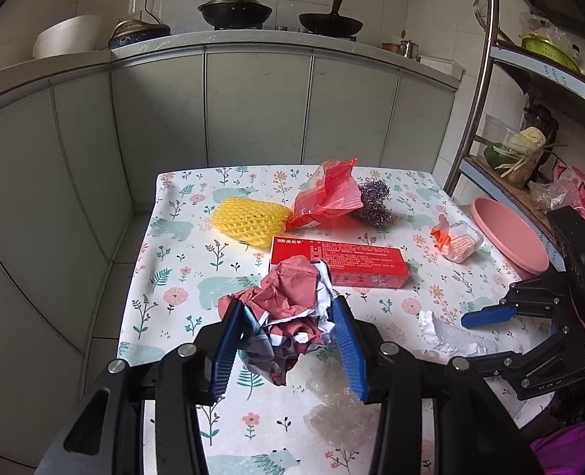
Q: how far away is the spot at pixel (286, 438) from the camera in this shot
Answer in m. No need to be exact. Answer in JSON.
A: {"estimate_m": 0.12}
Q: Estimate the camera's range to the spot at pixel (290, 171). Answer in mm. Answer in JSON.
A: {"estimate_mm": 394}
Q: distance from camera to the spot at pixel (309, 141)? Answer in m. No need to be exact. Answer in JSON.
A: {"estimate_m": 0.98}
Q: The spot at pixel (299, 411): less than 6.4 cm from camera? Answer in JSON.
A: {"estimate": false}
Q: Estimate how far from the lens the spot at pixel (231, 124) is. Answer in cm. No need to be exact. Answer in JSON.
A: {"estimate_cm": 86}
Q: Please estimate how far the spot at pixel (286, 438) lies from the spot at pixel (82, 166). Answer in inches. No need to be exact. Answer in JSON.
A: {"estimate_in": 33}
